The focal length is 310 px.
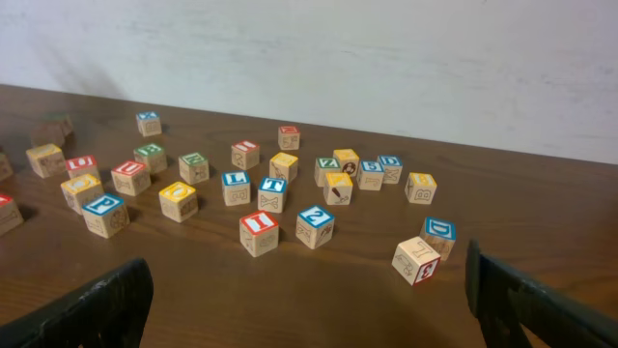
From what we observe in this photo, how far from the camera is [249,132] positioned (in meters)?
0.57

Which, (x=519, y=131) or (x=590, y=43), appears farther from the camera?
(x=519, y=131)

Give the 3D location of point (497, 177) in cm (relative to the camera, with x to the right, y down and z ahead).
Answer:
(31.3, 0.8, 50.8)

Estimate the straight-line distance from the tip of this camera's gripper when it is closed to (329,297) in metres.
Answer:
0.21

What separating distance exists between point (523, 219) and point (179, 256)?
43.1 centimetres

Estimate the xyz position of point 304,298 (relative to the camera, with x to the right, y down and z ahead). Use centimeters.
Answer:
(-0.1, 11.3, 28.3)

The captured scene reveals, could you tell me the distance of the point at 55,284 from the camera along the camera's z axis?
0.28m

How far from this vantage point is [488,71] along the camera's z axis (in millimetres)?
536

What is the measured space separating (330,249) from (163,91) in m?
0.50

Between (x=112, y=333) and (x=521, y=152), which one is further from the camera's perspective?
(x=521, y=152)

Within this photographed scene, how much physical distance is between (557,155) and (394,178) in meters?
0.39

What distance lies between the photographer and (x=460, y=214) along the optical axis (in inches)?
16.24

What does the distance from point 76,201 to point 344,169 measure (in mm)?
323

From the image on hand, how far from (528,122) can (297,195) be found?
466 millimetres

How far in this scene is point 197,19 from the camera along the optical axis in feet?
1.82

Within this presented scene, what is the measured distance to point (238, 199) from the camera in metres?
0.38

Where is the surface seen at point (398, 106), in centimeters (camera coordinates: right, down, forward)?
(17.3, -12.4, 58.8)

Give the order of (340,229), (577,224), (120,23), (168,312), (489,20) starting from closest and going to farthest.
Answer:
(168,312) → (340,229) → (577,224) → (489,20) → (120,23)

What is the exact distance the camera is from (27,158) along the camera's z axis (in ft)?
1.45

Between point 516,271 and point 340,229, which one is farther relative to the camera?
point 340,229

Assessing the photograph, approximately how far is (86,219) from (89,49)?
1.494 feet

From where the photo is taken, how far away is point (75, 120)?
21.88 inches

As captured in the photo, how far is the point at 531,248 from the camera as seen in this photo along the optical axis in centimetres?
36.7

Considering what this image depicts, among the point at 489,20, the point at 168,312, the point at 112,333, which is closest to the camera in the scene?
the point at 112,333

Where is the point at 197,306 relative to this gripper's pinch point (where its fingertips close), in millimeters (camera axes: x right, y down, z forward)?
(-93, 80, 172)

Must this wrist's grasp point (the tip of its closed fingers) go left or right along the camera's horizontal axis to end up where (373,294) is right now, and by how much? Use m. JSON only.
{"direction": "right", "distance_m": 0.063}

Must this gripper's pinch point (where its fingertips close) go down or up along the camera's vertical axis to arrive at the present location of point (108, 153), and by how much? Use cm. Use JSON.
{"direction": "up", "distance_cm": 6.4}
